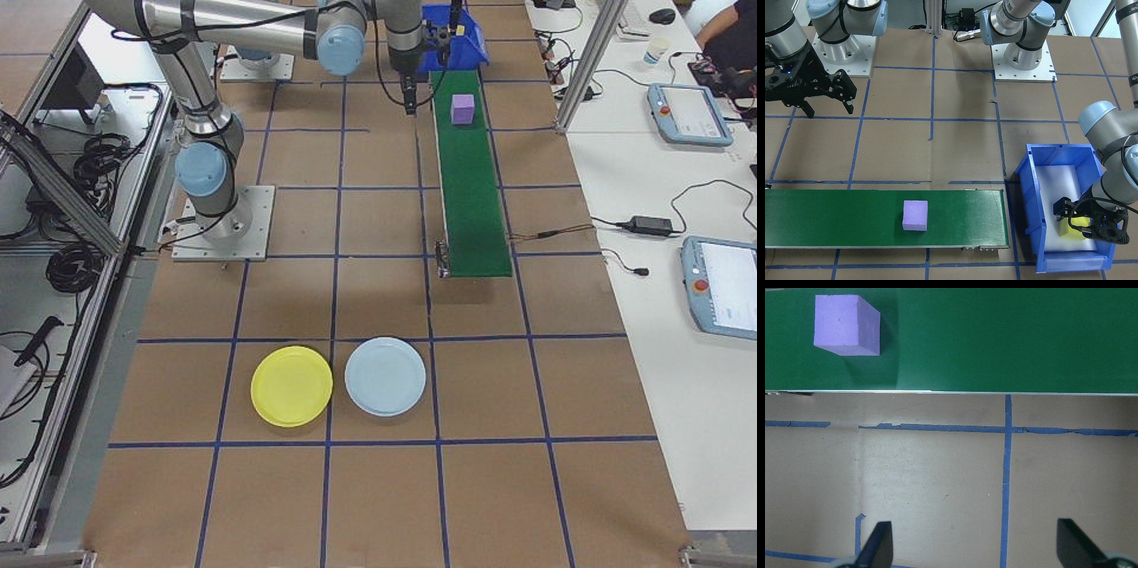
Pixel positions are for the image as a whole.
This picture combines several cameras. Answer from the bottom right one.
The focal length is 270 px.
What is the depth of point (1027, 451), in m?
0.42
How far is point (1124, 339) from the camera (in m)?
0.33
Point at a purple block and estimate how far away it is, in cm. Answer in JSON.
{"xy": [845, 332], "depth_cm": 30.8}
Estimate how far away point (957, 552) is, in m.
0.44
